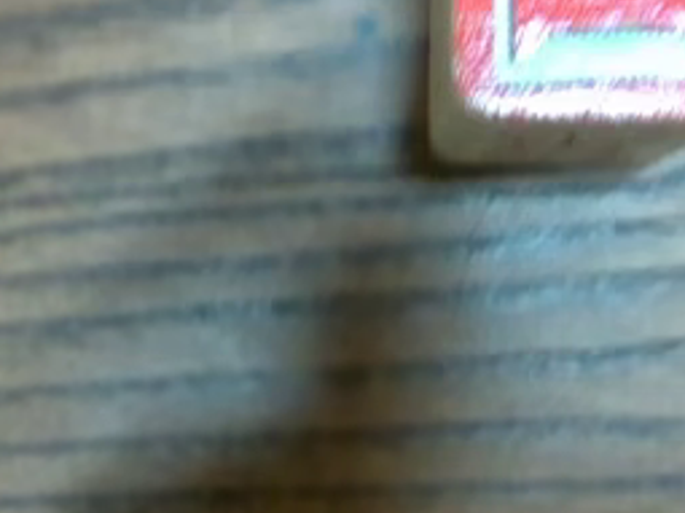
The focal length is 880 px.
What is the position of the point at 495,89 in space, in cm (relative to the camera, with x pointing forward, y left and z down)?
(8.5, -1.4, -1.5)

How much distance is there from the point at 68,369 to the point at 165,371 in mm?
13

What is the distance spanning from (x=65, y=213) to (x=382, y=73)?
4.6 centimetres

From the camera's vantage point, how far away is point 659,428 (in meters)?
0.113

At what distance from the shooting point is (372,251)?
4.53 inches

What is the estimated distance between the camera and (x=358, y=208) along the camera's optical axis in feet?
0.378

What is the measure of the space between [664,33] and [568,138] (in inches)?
0.58

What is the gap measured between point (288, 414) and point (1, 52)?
6.3 centimetres

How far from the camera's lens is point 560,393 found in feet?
0.373

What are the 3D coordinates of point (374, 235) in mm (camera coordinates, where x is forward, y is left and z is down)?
(115, -4, -3)

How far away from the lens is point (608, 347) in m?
0.114

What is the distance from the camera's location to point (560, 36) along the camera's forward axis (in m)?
0.084

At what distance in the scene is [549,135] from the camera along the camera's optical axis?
9.3cm

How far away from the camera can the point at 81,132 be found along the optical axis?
117 millimetres

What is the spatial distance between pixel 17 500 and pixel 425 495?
5.6 cm

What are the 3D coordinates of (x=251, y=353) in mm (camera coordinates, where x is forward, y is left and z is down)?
(115, 12, 13)

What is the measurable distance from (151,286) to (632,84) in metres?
0.064

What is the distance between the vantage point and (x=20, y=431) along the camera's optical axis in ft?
0.379
